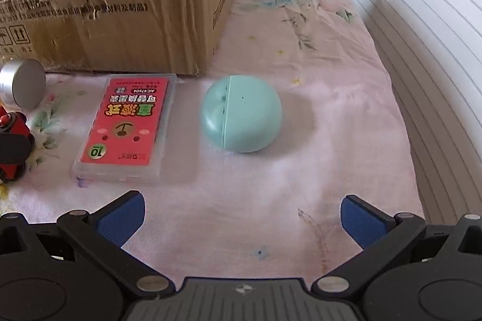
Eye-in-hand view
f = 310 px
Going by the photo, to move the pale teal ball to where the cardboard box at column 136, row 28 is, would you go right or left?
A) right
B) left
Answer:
B
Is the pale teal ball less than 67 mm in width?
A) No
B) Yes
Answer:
B
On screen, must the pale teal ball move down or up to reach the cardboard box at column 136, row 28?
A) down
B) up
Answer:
B
